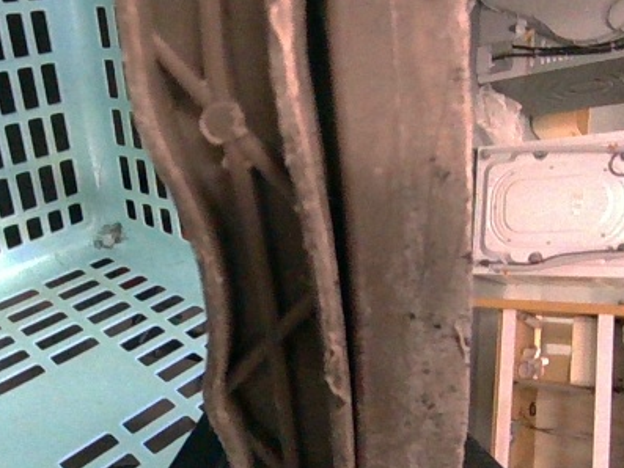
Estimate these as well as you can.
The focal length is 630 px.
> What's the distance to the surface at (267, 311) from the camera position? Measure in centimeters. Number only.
7.3
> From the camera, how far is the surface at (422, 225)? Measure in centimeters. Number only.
7.0
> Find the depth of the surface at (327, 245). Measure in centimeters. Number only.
6.9
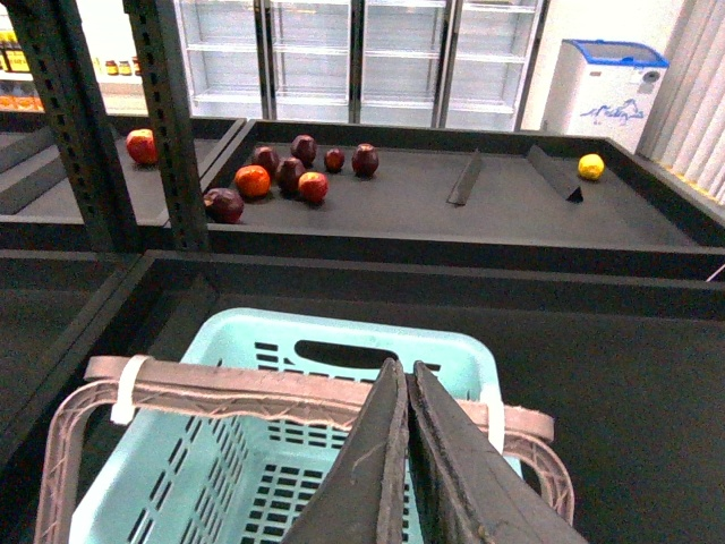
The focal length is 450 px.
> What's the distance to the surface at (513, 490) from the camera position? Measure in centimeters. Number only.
6.3
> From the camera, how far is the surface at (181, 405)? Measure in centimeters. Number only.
24.7
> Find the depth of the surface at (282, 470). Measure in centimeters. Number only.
52.3
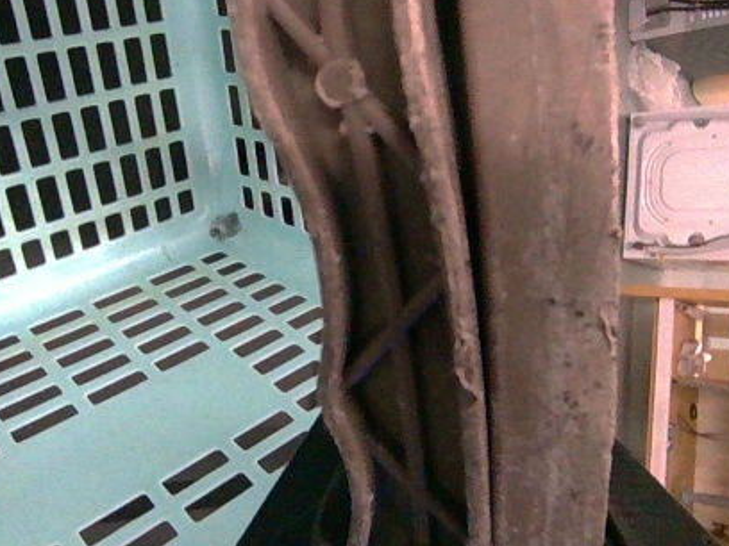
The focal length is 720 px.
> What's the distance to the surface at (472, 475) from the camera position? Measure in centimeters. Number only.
6.9
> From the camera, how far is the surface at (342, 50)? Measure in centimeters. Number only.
7.0
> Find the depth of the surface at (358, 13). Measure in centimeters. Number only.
7.0
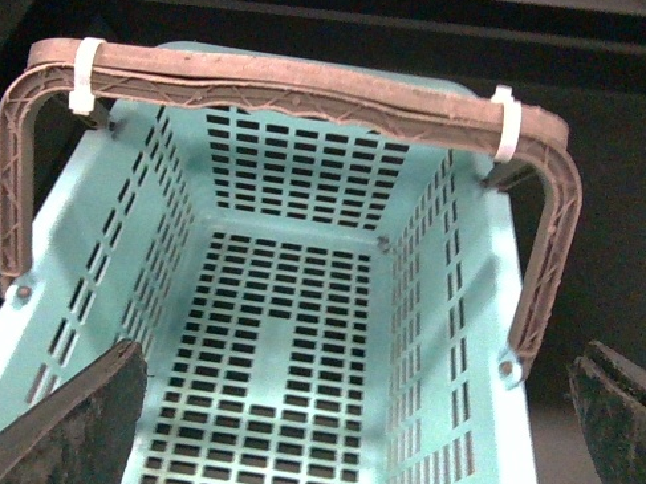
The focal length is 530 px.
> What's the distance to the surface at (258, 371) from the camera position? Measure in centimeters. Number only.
47.1
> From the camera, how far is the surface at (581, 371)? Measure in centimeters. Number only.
9.8
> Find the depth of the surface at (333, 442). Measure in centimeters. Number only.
44.6
